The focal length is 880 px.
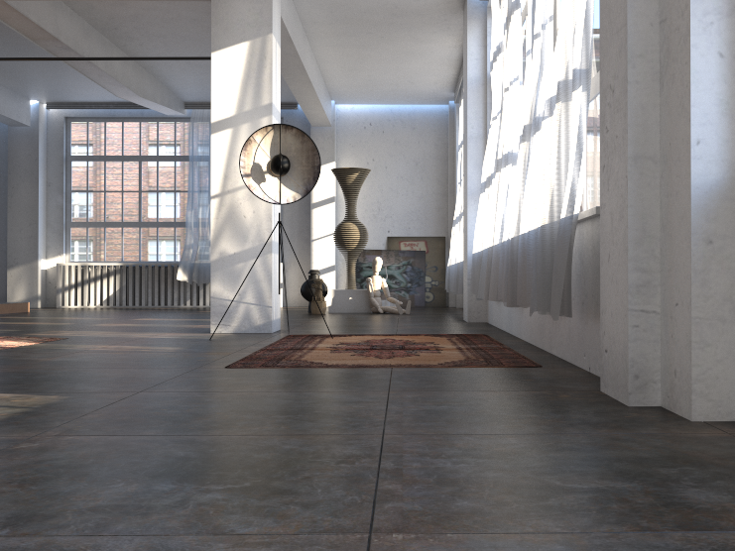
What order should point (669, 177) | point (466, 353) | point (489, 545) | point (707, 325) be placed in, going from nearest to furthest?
point (489, 545) < point (707, 325) < point (669, 177) < point (466, 353)

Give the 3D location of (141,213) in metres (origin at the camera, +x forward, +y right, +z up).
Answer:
(17.52, -4.43, 1.22)

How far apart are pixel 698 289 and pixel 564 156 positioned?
6.15 ft

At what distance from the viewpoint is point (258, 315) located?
847 cm

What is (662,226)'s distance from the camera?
11.0 ft

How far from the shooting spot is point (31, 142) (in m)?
17.3

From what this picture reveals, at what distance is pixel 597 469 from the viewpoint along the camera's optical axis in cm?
225

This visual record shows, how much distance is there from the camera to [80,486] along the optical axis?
2138mm

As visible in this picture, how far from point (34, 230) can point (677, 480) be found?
55.2 feet

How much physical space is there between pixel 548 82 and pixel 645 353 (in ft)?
9.40

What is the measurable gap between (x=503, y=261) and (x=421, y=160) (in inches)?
429

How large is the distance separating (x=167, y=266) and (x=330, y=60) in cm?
591

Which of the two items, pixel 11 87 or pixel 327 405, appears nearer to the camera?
pixel 327 405

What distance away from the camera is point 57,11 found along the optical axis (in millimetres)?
10945

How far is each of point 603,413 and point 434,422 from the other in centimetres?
66

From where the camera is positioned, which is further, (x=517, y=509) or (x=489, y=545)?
(x=517, y=509)

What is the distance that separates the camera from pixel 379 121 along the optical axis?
57.0ft

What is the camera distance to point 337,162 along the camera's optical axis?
17.4 metres

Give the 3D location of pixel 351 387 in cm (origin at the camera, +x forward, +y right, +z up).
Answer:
(404, -7, -52)

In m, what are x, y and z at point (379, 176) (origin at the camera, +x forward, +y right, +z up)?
(17.36, 0.24, 1.95)

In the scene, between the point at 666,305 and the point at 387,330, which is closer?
the point at 666,305

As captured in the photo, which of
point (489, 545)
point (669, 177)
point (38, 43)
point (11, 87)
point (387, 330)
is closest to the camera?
point (489, 545)

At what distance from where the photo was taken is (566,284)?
4649 mm
